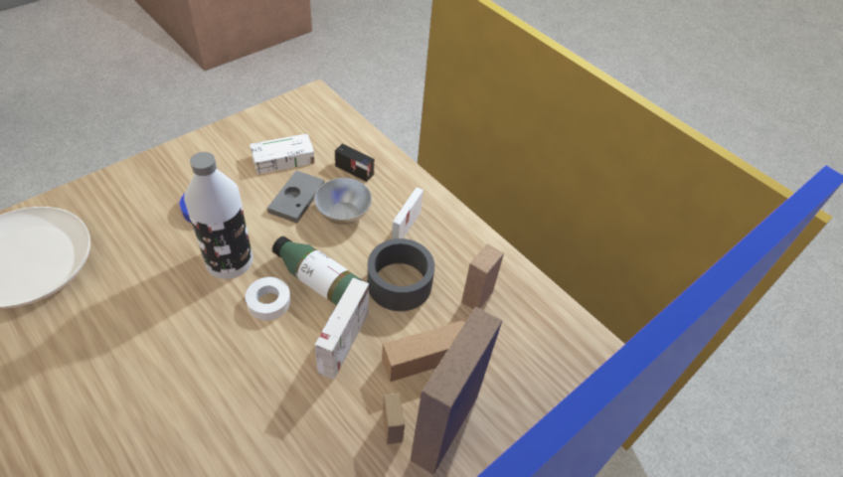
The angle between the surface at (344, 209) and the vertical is 90°.
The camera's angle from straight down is 40°.
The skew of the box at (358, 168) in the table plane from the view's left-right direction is 31°.
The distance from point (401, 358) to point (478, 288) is 5.9 inches.
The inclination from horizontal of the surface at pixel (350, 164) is 89°.
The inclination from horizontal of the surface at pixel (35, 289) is 1°.
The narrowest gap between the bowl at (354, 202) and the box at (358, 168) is 1.4 inches.
